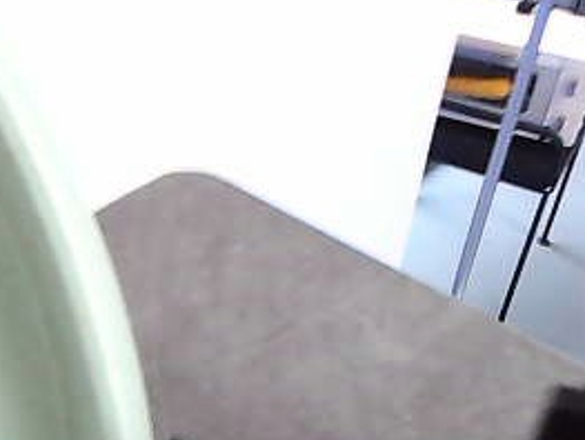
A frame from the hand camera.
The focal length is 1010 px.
lens-to-spot at pixel x=90, y=410 distance: 13.0 cm.
depth of the table located at x=305, y=336: 96.6 cm.
camera-to-spot at pixel x=165, y=58 distance: 107.8 cm.
depth at the spot at pixel x=316, y=223: 156.3 cm.
